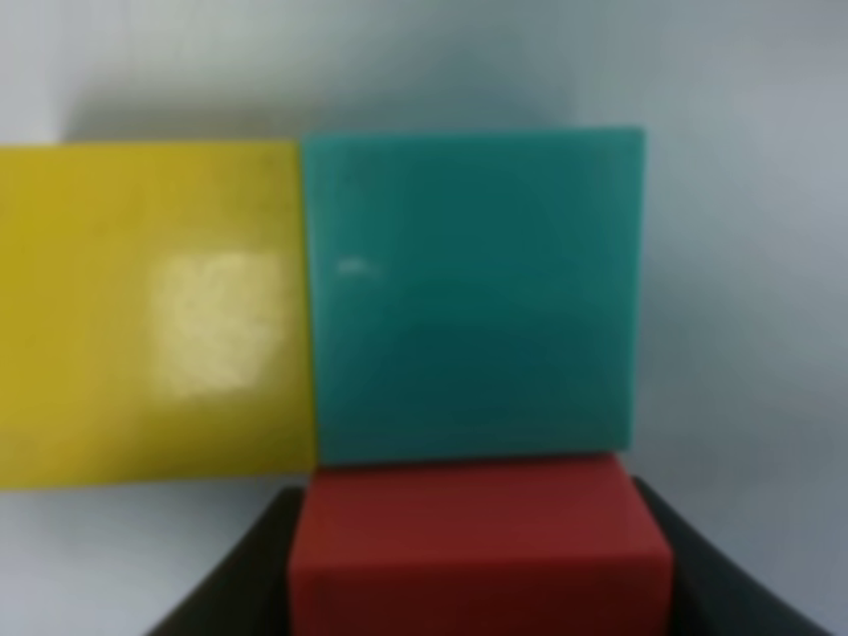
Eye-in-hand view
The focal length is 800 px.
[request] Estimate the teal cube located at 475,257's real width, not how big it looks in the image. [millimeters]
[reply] 42
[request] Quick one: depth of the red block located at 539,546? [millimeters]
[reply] 100
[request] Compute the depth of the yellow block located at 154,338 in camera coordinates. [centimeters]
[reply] 10.4
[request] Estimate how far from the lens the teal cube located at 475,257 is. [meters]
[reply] 0.104
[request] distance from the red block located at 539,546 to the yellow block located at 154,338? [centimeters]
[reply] 5.5
